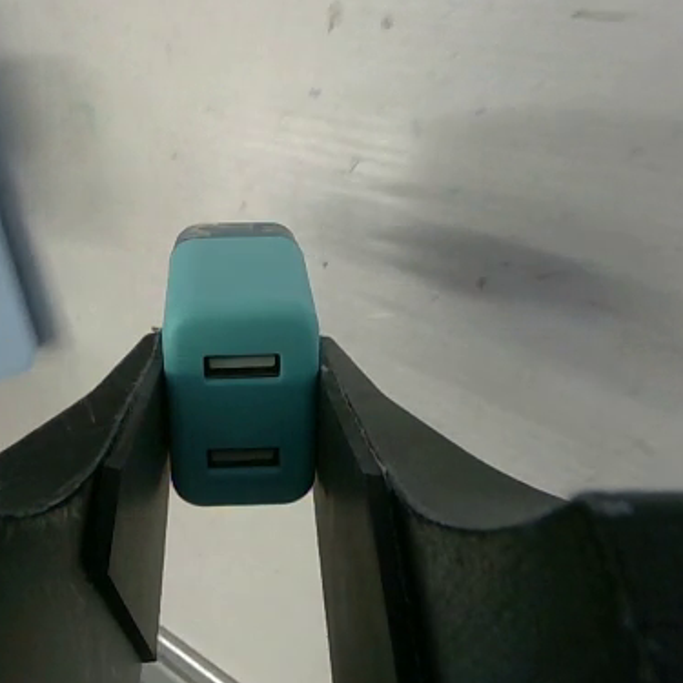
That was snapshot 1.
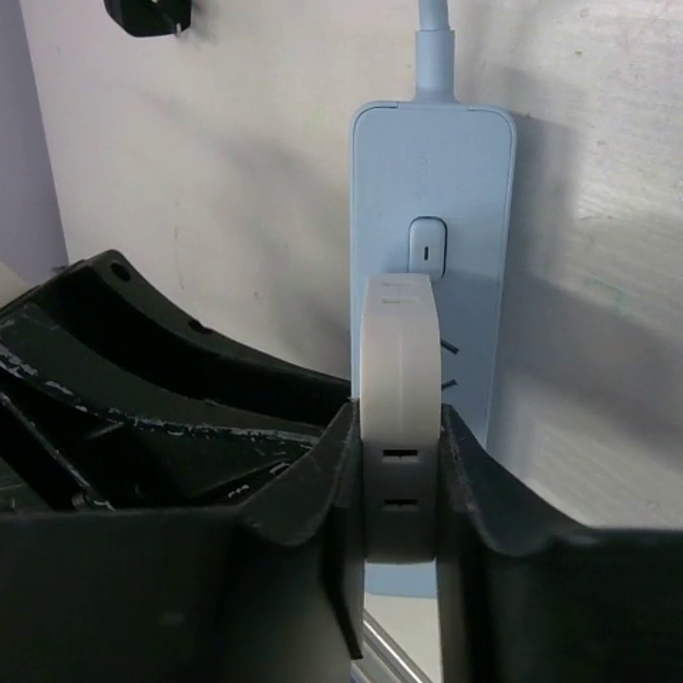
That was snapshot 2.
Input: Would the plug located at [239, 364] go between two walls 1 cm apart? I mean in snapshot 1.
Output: Nope.
